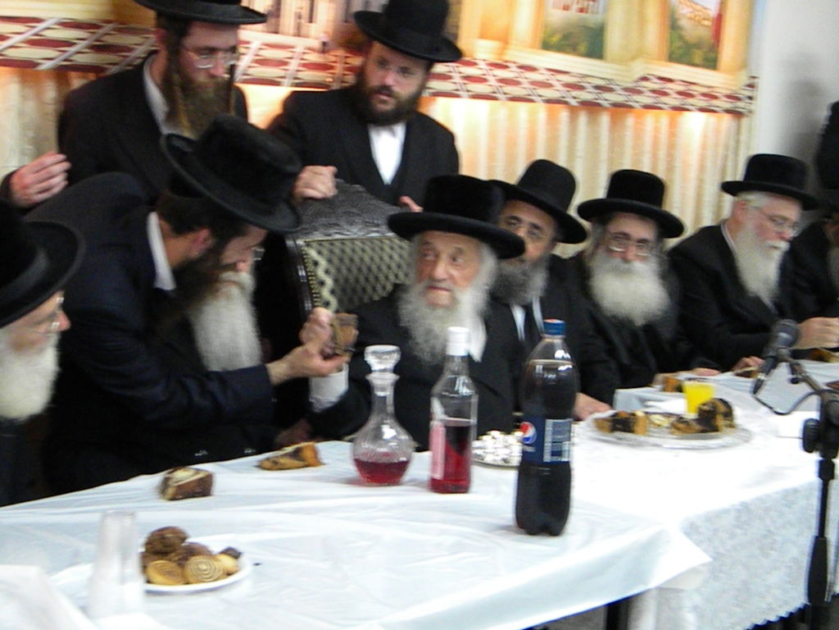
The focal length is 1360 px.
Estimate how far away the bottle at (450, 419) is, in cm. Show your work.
Edge pixels: (457, 326), (448, 493)
Physical span across the view ≈ 29.1 cm
Span in pixels = √((457 - 448)² + (493 - 326)²) = 167 px
Depth = focal length · physical span / span in pixels = 1360 · 29.1 / 167 = 237.0 cm
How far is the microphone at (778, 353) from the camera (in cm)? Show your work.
Edge pixels: (782, 319), (755, 396)
Physical span across the view ≈ 16.8 cm
Span in pixels = √((782 - 755)² + (396 - 319)²) = 82 px
Depth = focal length · physical span / span in pixels = 1360 · 16.8 / 82 = 278.6 cm
